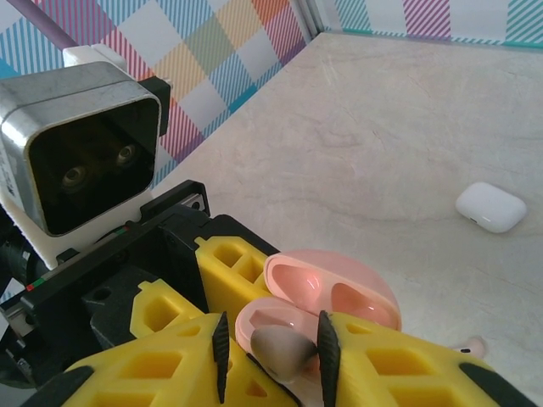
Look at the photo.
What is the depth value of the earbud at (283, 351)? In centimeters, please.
9.7 centimeters
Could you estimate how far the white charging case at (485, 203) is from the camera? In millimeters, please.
349 millimeters
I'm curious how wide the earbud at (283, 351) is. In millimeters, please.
18 millimeters
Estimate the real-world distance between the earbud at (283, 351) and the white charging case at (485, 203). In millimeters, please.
341 millimeters
